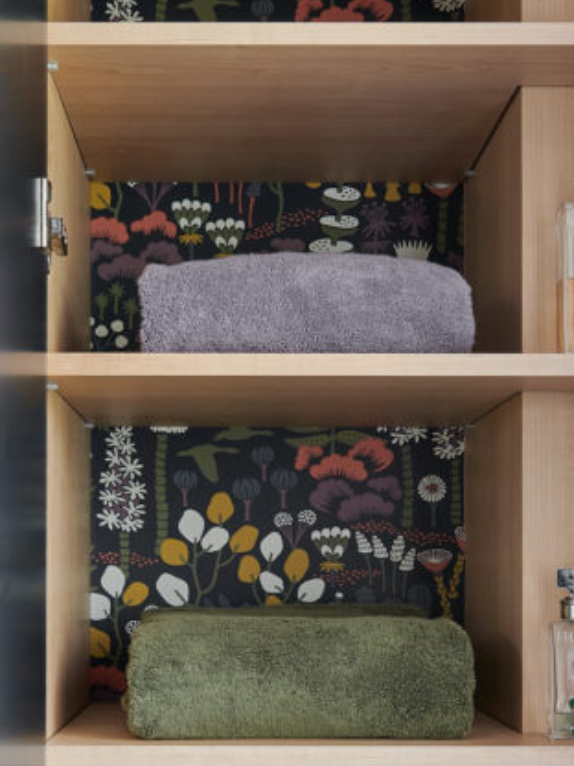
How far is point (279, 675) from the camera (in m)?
1.322
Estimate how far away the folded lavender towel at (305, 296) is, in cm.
130.6
